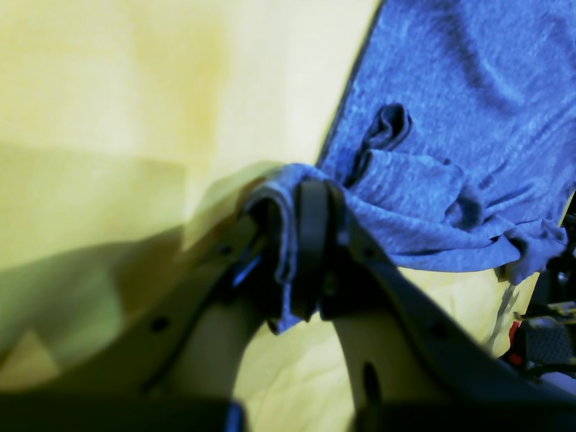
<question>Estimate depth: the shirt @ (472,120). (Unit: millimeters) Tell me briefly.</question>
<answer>Looking through the camera, the shirt @ (472,120) is about 202 millimeters away.</answer>
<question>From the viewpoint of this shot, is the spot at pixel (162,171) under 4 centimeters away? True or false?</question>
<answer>False</answer>
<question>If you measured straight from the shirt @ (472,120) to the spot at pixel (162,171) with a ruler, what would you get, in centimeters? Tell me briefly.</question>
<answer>Measured in 3D, the distance from the shirt @ (472,120) to the spot at pixel (162,171) is 20 centimeters.</answer>
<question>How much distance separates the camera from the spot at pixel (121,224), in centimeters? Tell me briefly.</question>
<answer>From the lens, the spot at pixel (121,224) is about 8 centimeters away.</answer>
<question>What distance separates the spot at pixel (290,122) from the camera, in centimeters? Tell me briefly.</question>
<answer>The spot at pixel (290,122) lies at roughly 11 centimeters from the camera.</answer>
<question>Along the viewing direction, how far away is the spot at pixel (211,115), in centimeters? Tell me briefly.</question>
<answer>The spot at pixel (211,115) has a depth from the camera of 9 centimeters.</answer>
